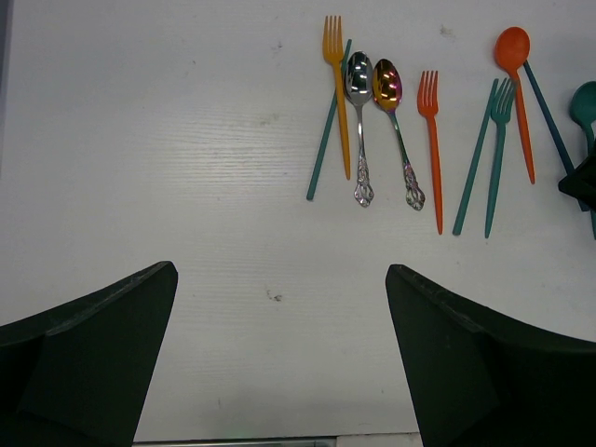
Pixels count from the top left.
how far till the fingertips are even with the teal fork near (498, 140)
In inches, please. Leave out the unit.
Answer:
9.8
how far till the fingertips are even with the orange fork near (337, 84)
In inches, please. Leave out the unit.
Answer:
11.4
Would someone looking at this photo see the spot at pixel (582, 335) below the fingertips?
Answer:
yes
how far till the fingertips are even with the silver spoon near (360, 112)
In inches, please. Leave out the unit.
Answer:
10.5
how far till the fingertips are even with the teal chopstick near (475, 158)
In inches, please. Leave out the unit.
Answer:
9.1
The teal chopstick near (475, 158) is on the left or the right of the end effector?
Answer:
right
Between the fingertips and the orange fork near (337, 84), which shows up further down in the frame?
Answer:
the fingertips
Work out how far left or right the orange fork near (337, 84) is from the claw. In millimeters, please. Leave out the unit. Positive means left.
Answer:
-51
